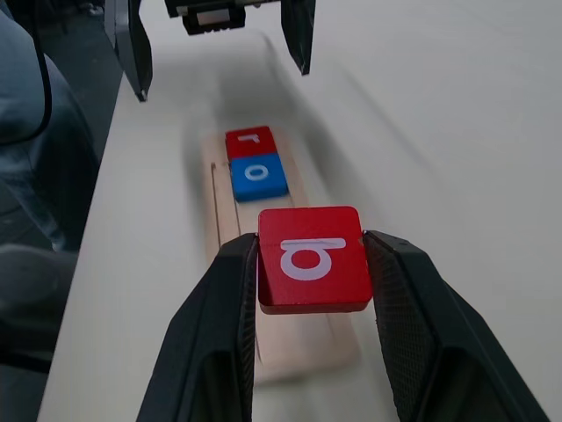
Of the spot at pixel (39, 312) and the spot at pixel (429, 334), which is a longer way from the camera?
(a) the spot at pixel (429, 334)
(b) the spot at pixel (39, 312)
b
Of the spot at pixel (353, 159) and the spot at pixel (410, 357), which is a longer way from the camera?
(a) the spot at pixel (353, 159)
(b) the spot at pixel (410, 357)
a
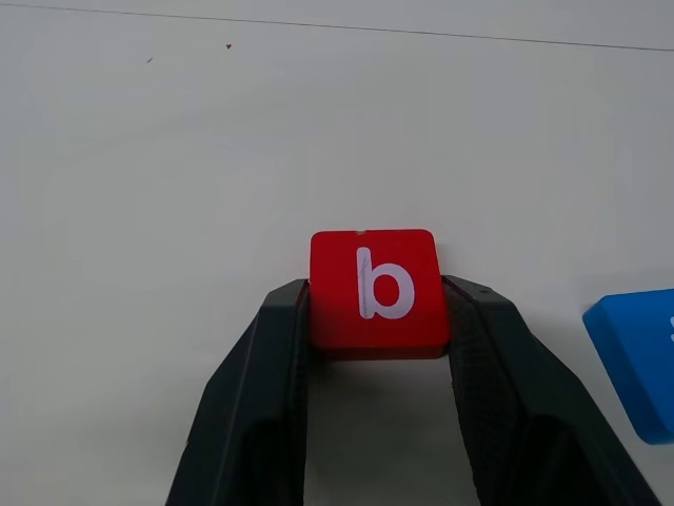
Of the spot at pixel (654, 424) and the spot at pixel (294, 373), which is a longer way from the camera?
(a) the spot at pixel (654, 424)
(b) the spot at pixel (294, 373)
a
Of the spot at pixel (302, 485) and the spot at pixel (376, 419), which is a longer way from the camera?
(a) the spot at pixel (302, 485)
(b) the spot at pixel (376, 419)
b
